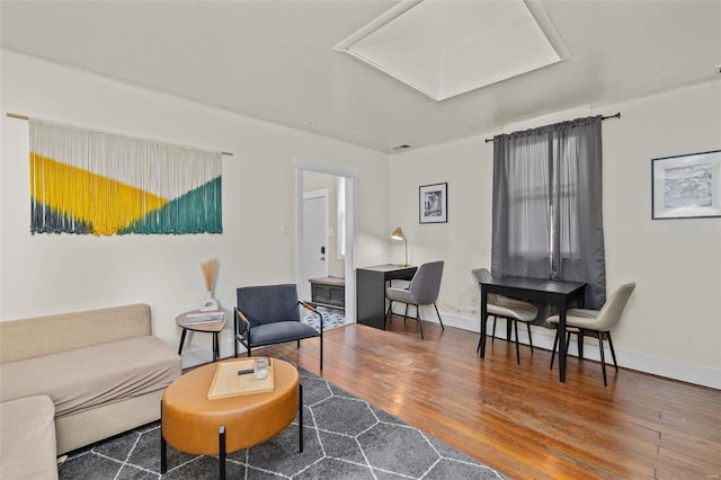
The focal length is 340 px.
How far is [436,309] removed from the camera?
456cm

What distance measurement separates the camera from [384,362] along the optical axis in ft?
11.0

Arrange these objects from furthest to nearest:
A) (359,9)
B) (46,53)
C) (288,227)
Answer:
(288,227), (46,53), (359,9)

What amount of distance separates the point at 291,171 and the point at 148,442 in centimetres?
284

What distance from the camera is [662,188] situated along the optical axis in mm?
3006

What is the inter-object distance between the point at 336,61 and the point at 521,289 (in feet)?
8.25

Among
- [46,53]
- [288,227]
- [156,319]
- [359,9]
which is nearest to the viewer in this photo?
[359,9]

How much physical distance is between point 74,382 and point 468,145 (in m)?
4.41

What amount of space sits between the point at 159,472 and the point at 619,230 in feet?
13.2

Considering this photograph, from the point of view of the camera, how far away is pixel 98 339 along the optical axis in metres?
2.57

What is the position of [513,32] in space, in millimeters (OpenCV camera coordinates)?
(1060, -1443, 2375)

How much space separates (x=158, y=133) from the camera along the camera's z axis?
3.04 metres

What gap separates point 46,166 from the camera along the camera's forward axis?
2.50m

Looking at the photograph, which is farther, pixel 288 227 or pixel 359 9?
pixel 288 227

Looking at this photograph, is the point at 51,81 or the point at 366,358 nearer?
the point at 51,81

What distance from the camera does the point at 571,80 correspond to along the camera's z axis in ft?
9.22

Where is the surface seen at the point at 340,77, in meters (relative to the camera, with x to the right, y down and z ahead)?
(-0.16, -1.30, 2.74)

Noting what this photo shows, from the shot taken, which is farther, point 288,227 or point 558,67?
point 288,227

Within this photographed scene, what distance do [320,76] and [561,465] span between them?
119 inches

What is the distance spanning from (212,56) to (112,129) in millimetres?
1115

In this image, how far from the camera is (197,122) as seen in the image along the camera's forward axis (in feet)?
10.7

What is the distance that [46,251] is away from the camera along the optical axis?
252cm

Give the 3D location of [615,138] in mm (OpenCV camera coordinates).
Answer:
(2439, -975, 3270)
